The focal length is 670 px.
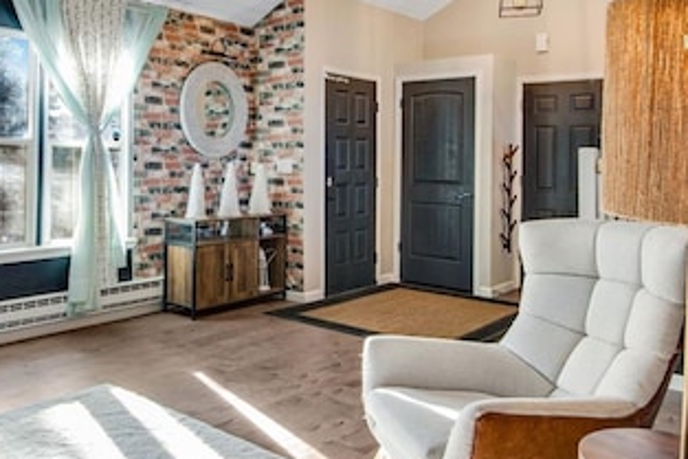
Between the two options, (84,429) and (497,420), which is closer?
(497,420)

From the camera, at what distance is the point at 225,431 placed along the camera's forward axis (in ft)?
10.2

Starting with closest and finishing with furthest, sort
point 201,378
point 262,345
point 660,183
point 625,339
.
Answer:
point 660,183, point 625,339, point 201,378, point 262,345

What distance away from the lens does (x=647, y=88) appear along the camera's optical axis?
152 centimetres

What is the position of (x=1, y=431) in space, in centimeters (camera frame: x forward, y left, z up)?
(289, 153, -91)

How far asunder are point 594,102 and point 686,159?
5191mm

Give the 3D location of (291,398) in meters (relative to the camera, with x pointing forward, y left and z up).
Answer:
(3.60, 0.30, -0.86)

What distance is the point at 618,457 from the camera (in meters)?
1.71

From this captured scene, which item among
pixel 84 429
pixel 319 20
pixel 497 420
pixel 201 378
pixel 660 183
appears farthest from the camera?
pixel 319 20

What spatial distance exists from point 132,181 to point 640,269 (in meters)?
3.71

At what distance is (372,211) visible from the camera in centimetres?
666

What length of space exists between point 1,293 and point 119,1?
2254mm

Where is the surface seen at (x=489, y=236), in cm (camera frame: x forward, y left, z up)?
(652, -126, -3)

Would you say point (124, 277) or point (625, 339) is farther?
point (124, 277)

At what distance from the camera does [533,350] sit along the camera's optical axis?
263 cm

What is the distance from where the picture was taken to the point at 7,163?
4.22 metres

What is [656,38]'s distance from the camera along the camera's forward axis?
4.92 ft

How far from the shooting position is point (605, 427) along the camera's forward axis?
2042 mm

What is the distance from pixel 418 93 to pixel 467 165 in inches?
34.0

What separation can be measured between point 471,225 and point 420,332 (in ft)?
5.85

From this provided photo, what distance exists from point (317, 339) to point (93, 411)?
1860mm

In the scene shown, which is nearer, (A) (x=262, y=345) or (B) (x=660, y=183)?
(B) (x=660, y=183)

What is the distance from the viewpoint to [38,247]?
4411 mm
